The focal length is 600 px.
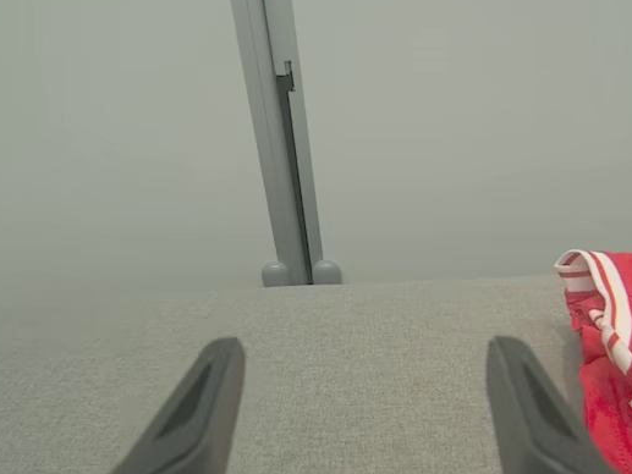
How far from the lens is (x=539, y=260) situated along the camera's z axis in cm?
78.6

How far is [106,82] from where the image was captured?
0.791 meters

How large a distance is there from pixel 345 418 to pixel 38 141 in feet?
2.201

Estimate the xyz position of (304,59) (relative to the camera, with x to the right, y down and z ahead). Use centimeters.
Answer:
(-1.5, -21.2, 74.4)

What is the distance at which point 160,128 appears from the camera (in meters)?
0.805

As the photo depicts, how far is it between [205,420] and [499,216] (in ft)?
2.423

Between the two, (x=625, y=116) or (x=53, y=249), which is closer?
(x=625, y=116)

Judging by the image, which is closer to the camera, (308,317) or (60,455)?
(60,455)

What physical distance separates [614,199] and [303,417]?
0.577 meters

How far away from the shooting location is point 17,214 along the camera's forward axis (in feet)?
2.886

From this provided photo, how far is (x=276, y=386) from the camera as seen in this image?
37.0 cm

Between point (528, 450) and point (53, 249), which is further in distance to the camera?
point (53, 249)

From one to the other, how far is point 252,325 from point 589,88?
0.504 meters

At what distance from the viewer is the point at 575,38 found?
685 millimetres

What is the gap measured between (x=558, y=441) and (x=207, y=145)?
0.759 m

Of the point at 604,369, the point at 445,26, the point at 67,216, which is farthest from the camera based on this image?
the point at 67,216

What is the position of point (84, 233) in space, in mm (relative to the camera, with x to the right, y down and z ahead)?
(-331, -3, 878)

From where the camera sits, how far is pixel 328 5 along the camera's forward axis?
2.352 feet

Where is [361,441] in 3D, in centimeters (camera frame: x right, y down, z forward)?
(2.3, 11.0, 31.5)

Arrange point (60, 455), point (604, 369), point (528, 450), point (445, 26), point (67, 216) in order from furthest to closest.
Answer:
point (67, 216), point (445, 26), point (60, 455), point (604, 369), point (528, 450)

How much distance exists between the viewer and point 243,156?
805 millimetres

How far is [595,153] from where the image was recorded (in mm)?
728

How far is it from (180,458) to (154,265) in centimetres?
83.3
